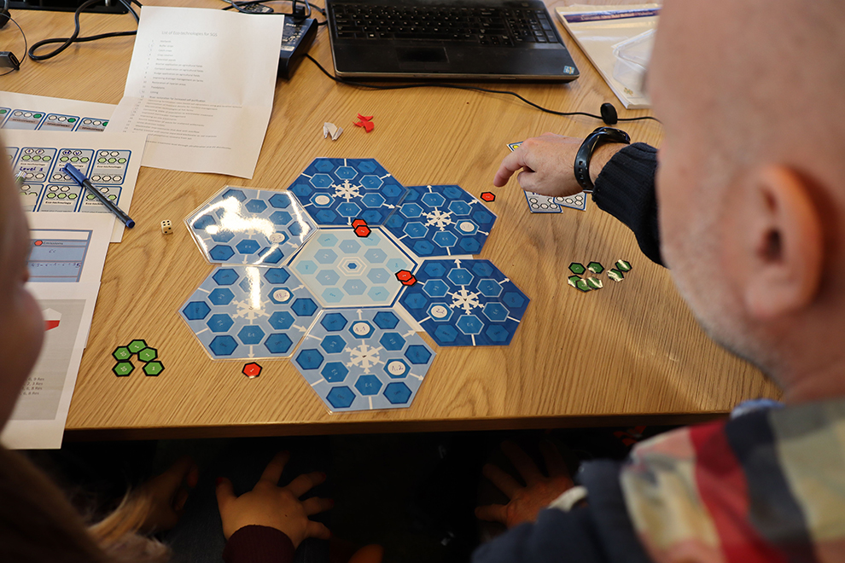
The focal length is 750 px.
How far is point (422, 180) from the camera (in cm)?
96.2
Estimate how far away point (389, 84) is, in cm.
109.8
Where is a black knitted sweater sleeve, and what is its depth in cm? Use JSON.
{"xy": [632, 194], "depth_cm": 88.2}
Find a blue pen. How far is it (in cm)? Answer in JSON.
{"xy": [98, 194], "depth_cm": 86.9}
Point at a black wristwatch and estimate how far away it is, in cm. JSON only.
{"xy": [591, 149], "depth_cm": 92.9}
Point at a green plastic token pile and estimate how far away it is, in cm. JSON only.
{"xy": [594, 272], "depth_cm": 88.5}
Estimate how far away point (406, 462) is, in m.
1.36
